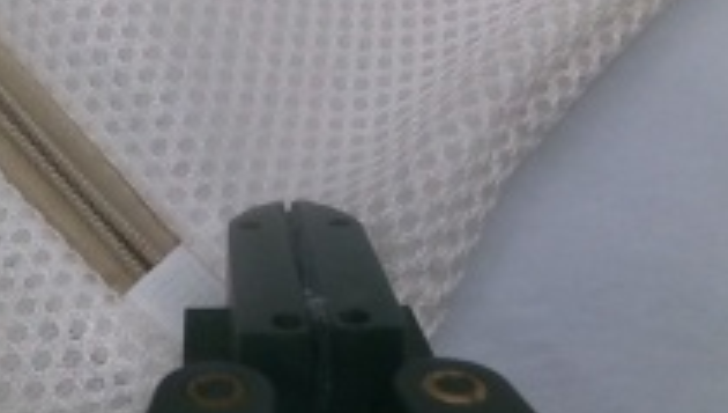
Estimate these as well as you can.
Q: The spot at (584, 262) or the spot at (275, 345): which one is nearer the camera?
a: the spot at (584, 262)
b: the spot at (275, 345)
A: b
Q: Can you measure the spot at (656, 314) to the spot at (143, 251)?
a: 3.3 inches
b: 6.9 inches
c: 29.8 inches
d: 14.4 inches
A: a
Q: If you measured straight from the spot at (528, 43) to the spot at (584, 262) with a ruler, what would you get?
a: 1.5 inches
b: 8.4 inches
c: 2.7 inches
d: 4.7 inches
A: a
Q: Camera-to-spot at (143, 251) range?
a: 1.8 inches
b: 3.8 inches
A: b
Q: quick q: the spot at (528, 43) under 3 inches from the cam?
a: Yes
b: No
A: b
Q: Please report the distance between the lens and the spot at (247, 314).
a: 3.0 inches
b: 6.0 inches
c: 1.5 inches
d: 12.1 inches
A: a
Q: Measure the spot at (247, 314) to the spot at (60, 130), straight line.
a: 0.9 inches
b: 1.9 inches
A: b
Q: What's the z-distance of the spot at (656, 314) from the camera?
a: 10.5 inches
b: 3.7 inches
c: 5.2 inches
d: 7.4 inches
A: c
